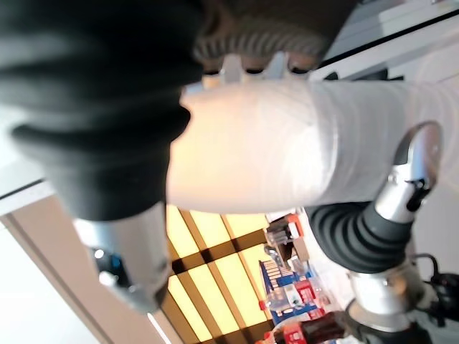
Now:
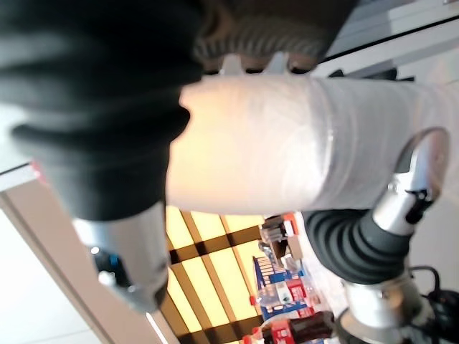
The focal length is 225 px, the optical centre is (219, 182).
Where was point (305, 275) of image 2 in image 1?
[312, 276]
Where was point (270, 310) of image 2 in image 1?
[280, 314]
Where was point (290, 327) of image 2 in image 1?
[302, 330]
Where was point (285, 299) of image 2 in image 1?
[294, 302]
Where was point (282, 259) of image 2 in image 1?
[289, 261]
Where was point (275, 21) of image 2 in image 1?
on the gripper
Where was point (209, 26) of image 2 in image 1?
on the gripper
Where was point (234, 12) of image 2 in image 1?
on the gripper
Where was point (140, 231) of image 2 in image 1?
on the gripper
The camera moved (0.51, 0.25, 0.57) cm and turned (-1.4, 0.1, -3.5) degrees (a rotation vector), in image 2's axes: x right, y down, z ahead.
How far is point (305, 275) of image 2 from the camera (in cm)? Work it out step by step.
Same point in image 1: (312, 276)
Lens distortion: small
Without the rotation = (312, 276) rotated by (1.4, -0.1, 3.5) degrees = (305, 275)
Parallax in x = 305 - 305 = 0 px, too small to triangulate
Depth: about 86.6 cm
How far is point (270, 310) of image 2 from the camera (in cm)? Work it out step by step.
Same point in image 1: (280, 314)
Lens distortion: small
Without the rotation = (280, 314) rotated by (1.4, -0.1, 3.5) degrees = (271, 310)
Parallax in x = 271 - 270 = 1 px, too small to triangulate
Depth: about 82.7 cm
